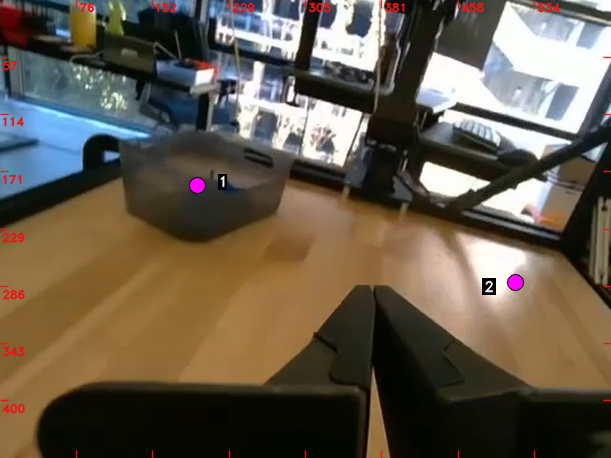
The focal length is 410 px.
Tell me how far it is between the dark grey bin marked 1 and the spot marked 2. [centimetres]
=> 45.3 centimetres
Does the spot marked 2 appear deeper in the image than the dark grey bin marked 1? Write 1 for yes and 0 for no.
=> 1
